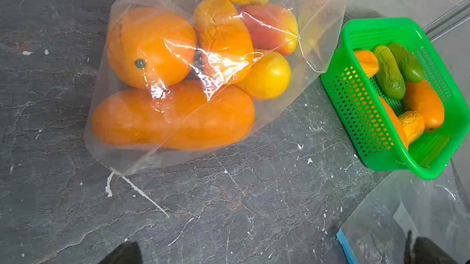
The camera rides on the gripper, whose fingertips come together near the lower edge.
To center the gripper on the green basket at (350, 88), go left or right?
Right.
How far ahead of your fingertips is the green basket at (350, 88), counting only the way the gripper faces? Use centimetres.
Approx. 34.7 cm.
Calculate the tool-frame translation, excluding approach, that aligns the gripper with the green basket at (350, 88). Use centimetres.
12.2 cm right, 9.5 cm down.
